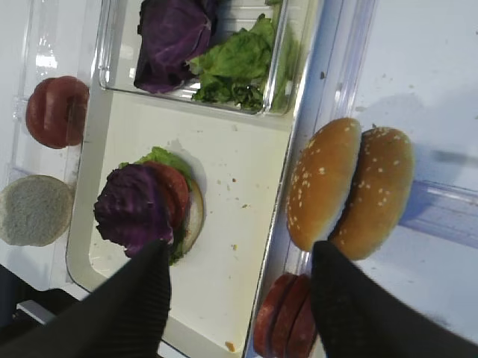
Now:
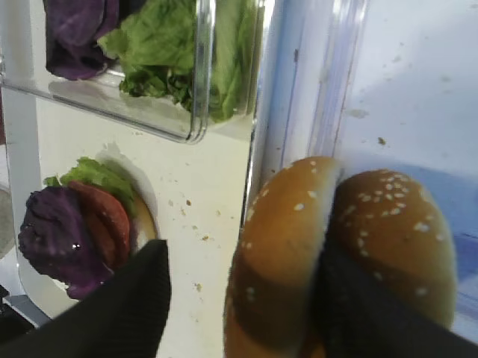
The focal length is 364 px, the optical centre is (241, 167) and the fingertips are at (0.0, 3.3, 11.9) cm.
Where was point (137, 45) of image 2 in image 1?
[220, 62]
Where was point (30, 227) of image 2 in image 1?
[109, 195]
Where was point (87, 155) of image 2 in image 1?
[157, 145]
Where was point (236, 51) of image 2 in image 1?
[285, 69]
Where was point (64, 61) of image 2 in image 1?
[149, 80]
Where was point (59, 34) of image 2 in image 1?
[155, 58]
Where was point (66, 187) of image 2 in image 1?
[143, 165]
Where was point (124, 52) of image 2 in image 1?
[209, 68]
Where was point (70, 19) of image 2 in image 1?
[167, 48]
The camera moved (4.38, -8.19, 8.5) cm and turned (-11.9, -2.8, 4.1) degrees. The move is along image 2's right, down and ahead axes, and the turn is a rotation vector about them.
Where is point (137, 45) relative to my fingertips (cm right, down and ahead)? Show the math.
Match in image 1: (220, 62)
Lens distortion: small
Without the rotation = (220, 62) rotated by (11.9, 2.8, -4.1) degrees = (226, -25)
Shift in x = 226 − 137 = 89 px
Pixels from centre = 226 − 241 = -15 px
Depth = (focal length × move right − pixels from centre × move ahead) ÷ shift = (364 × 4.38 − (-15) × 8.5) ÷ 89 = (1594.32 − (-127.5)) ÷ 89 = 1721.82 ÷ 89 = 19.3 cm
Right of the camera = (x − centre x) × depth ÷ focal length = (137 − 241) × 19.3 ÷ 364 = -5.5 cm
Down from the camera = (y − centre y) × depth ÷ focal length = (45 − 167) × 19.3 ÷ 364 = -6.5 cm
Offset = (right, down, depth) − fingertips = (-5.5, -6.5, 19.3) − (0.0, 3.3, 11.9) = (-5.5, -9.8, 7.4) cm
Between the fingers? no
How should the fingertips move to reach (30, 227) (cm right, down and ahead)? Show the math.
Match in image 1: (109, 195)
Lens distortion: small
Without the rotation = (109, 195) rotated by (11.9, 2.8, -4.1) degrees = (128, 128)
Shift in y = 128 − 227 = -99 px
Pixels from centre = 128 − 167 = -39 px
Depth = (focal length × move down − pixels from centre × move ahead) ÷ shift = (364 × (-8.19) − (-39) × 8.5) ÷ (-99) = (-2981.16 − (-331.5)) ÷ (-99) = -2649.66 ÷ (-99) = 26.8 cm
Right of the camera ≈ -15.3 cm
Down from the camera ≈ 4.4 cm
Offset = (right, down, depth) − fingertips = (-15.3, 4.4, 26.8) − (0.0, 3.3, 11.9) = (-15.3, 1.1, 14.9) cm
Between the fingers? no
